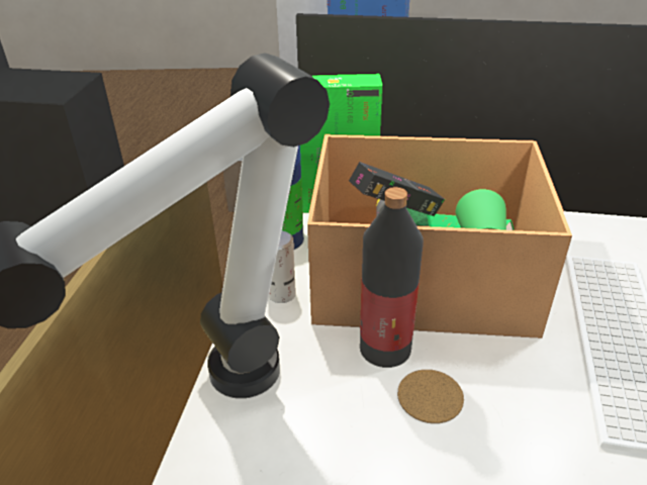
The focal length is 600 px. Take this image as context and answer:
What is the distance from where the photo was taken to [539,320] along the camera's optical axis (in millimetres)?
1012

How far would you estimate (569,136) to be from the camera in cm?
156.1

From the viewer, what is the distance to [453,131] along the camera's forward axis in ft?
5.271

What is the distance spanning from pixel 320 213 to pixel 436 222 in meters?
0.232

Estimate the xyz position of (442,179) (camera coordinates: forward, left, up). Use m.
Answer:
(1.202, -0.237, 0.126)

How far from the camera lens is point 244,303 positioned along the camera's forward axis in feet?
2.835

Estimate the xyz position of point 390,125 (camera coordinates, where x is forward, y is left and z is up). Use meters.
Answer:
(1.626, -0.182, 0.315)

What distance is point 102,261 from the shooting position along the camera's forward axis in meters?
1.001

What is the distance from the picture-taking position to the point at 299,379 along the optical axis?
972mm

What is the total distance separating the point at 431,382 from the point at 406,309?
0.134 m

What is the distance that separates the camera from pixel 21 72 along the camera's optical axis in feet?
8.360

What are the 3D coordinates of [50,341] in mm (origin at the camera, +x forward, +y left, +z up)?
(871, 397, -143)

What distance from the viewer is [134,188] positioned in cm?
69.2

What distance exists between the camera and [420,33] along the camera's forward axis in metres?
1.467

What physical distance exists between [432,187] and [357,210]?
163 millimetres

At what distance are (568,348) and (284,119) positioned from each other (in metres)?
0.638

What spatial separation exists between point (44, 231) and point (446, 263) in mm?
583
